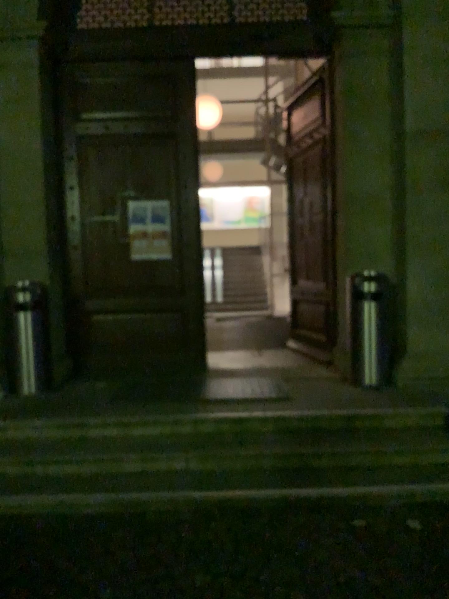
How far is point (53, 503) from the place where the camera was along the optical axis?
3.24 meters

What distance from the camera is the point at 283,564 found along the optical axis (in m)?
2.64

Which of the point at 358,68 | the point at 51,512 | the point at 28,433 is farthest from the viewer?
the point at 358,68

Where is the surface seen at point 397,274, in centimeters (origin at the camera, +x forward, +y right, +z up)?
(484, 166, 18)

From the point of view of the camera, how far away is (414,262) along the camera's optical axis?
468 cm

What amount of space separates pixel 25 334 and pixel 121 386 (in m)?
0.98

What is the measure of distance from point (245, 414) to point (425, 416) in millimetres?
1371

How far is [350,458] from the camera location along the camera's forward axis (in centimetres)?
354

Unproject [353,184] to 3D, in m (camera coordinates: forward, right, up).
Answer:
(5.00, 1.27, 1.06)

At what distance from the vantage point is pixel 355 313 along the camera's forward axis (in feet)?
15.3

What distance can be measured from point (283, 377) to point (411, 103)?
281 cm

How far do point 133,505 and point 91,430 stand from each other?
78cm

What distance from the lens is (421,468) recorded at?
3.44m

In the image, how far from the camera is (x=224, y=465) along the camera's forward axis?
3.56 metres

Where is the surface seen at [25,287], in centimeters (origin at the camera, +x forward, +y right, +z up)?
(466, -181, 5)

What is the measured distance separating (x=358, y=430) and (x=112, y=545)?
191cm

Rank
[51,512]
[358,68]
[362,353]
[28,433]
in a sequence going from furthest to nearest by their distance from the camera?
1. [358,68]
2. [362,353]
3. [28,433]
4. [51,512]

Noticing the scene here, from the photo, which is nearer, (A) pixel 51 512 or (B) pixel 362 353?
(A) pixel 51 512

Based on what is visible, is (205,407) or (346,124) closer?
(205,407)

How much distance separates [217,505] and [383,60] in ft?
13.8

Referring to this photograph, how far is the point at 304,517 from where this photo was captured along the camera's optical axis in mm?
3051

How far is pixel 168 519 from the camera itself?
10.1ft
